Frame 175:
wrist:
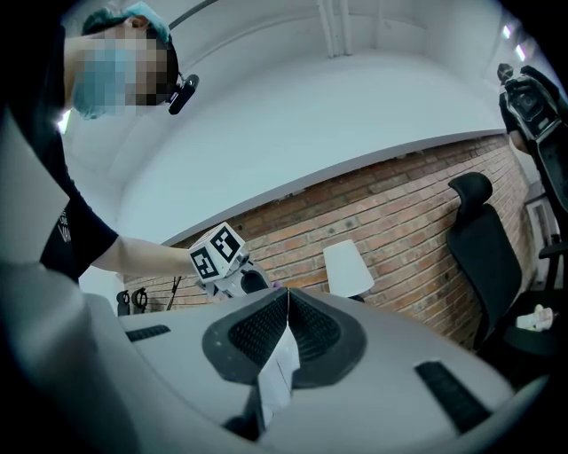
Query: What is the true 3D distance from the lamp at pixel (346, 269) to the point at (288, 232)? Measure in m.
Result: ~0.320 m
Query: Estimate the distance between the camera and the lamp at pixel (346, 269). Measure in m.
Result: Looks like 0.398 m.
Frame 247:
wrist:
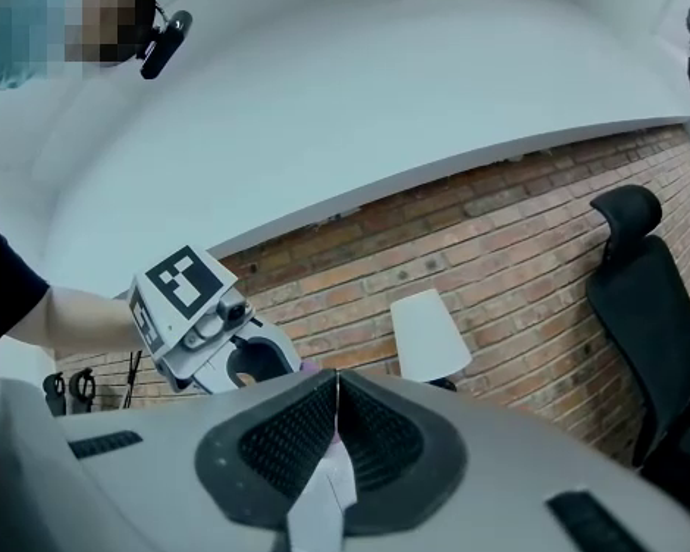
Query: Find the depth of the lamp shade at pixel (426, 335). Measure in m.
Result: Somewhere near 0.433 m.
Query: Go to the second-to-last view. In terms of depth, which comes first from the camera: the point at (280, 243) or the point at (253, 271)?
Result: That would be the point at (253, 271).
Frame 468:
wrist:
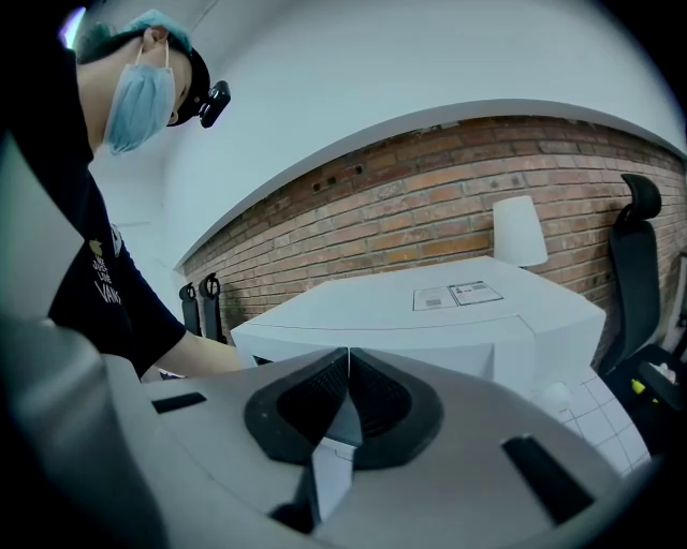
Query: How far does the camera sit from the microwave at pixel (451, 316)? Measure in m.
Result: Approximately 0.126 m.
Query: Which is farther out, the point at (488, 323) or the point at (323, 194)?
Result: The point at (323, 194) is farther.
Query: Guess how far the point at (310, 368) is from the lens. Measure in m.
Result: That's 0.077 m.
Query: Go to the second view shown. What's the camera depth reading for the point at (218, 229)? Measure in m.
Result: 0.604 m or so.
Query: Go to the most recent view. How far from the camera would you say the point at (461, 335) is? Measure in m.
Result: 0.100 m from the camera.
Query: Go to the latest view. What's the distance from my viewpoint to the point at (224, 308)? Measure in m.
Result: Somewhere near 1.208 m.
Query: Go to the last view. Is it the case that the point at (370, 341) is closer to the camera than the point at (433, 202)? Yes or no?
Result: yes
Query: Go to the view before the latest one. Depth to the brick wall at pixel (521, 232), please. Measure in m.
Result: Looks like 0.564 m.
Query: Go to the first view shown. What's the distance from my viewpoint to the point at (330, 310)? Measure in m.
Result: Somewhere near 0.069 m.
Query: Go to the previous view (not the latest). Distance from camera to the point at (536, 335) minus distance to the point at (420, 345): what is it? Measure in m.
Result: Roughly 0.072 m farther from the camera.
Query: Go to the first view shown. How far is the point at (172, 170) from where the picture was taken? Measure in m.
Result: The point at (172, 170) sits about 0.887 m away.
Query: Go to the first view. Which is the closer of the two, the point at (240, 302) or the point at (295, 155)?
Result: the point at (240, 302)
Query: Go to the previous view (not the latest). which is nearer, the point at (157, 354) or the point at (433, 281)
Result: It's the point at (157, 354).
